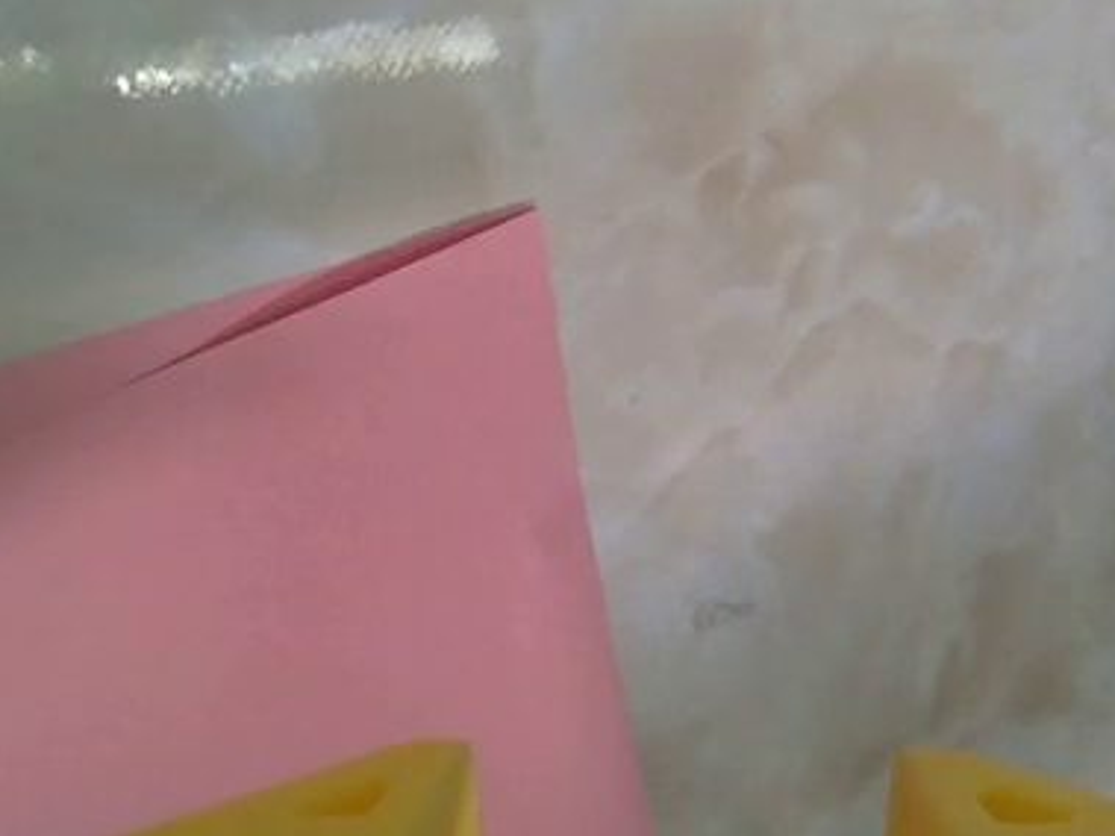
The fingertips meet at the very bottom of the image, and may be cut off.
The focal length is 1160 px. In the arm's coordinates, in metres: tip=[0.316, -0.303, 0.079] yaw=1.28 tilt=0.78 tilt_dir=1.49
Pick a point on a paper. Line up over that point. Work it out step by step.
Paper: at (122, 581)
Going straight down, the gripper lands at: (331, 560)
Error right in the picture ≈ -0.022 m
Error up in the picture ≈ 0.005 m
Picture right, in the arm's axes = (cos(yaw), sin(yaw)) = (cos(1.28), sin(1.28)) = (0.287, 0.958)
Picture up, in the arm's axes = (-sin(yaw), cos(yaw)) = (-0.958, 0.287)
Move = error right * picture right + error up * picture up = -0.022 * (0.287, 0.958) + 0.005 * (-0.958, 0.287) = (-0.011, -0.020) m
New position = tip + move = (0.316, -0.303) + (-0.011, -0.020) = (0.305, -0.323) m
Length of the move = sqrt((-0.011)^2 + (-0.020)^2) = 0.023 m
Lined up to begin with (within 0.02 m)? 0.023 >= 0.02, so no
